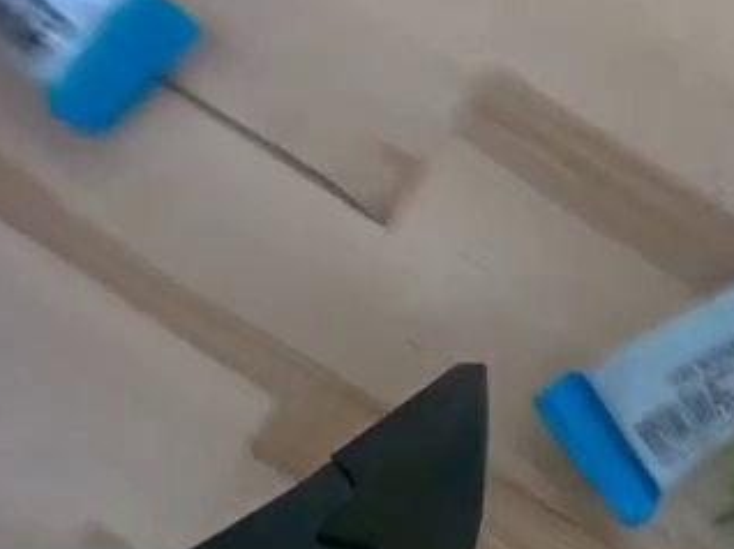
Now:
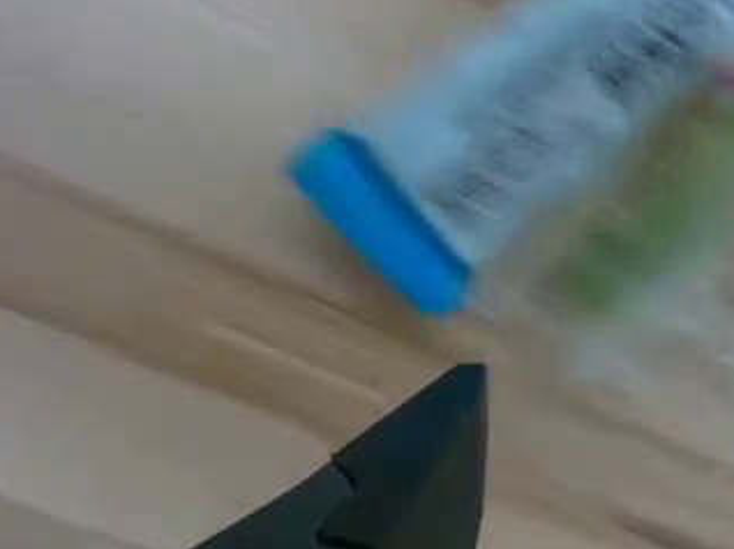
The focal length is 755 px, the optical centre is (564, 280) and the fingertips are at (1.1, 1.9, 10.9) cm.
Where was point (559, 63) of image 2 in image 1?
out of view
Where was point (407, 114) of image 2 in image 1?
[626, 365]
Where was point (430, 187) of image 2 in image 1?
[637, 422]
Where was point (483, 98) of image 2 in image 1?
[687, 359]
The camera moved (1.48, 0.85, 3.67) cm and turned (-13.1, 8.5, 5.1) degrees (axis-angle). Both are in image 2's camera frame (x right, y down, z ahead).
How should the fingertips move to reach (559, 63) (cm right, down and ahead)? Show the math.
Same point in image 1: out of view, so can't triangulate
Depth: about 11.9 cm
Right of the camera = (x - centre x) * depth / focal length = (559 - 564) * 11.9 / 755 = -0.1 cm
Down from the camera = (y - centre y) * depth / focal length = (63 - 280) * 11.9 / 755 = -3.4 cm
Offset = (right, down, depth) - fingertips = (-0.1, -3.4, 11.9) - (1.1, 1.9, 10.9) = (-1.2, -5.3, 1.0) cm
If I closed now, would that point be between the fingertips? no
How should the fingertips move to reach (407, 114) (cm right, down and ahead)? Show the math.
Same point in image 1: (626, 365)
Lens distortion: small
With the camera's turn undone = (626, 365) rotated by (13.1, -8.5, -5.1) degrees = (513, 191)
Disparity in x = 513 - 407 = 106 px
Pixels from centre = 513 - 564 = -51 px
Depth = (focal length * move right - pixels from centre * move ahead) / disparity = (755 * 1.48 - (-51) * 3.67) / 106 = (1117.4 - (-187.17)) / 106 = 1304.57 / 106 = 12.3 cm
Right of the camera = (x - centre x) * depth / focal length = (407 - 564) * 12.3 / 755 = -2.6 cm
Down from the camera = (y - centre y) * depth / focal length = (114 - 280) * 12.3 / 755 = -2.7 cm
Offset = (right, down, depth) - fingertips = (-2.6, -2.7, 12.3) - (1.1, 1.9, 10.9) = (-3.7, -4.6, 1.4) cm
If I closed now, would that point be between the fingertips? no
